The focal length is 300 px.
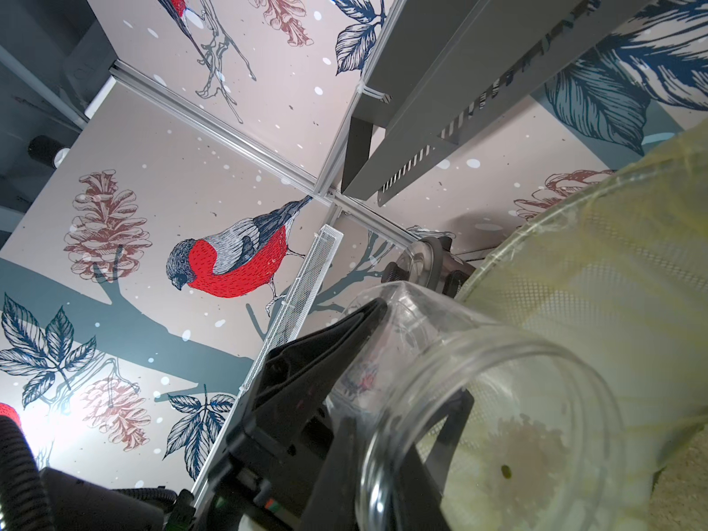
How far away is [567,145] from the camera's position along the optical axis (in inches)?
15.20

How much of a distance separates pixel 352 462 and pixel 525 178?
0.53 m

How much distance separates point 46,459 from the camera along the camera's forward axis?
2.208 ft

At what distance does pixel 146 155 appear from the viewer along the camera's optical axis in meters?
0.76

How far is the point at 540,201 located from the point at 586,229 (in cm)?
39.5

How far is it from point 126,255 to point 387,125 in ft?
2.21

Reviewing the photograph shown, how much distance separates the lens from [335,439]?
0.08 m

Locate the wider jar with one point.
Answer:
(502, 358)

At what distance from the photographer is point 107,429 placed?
703 millimetres

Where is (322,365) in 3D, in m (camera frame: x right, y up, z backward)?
(-0.014, -0.044, -0.143)

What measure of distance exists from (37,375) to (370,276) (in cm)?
77.1

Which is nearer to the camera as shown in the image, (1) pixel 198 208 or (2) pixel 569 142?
(2) pixel 569 142

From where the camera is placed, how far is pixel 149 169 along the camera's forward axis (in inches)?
29.78

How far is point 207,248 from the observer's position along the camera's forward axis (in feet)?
2.56

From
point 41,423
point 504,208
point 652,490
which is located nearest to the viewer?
point 652,490

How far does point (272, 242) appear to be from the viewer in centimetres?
82.1

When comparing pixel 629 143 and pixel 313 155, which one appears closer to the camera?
pixel 629 143

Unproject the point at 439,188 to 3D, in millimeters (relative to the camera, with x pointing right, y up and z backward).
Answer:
(181, 152, -615)
